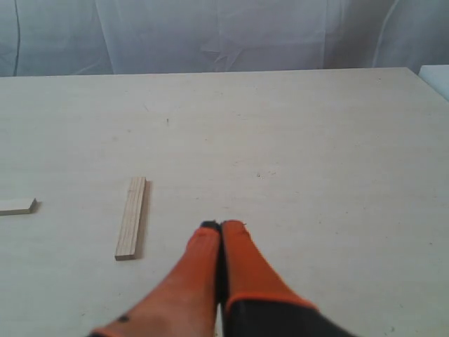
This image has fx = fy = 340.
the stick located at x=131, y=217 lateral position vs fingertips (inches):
left by 3.6
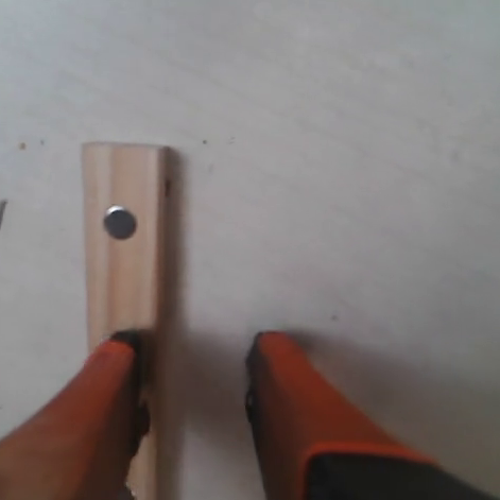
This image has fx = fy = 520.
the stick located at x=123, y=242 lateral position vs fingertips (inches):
left by 0.6
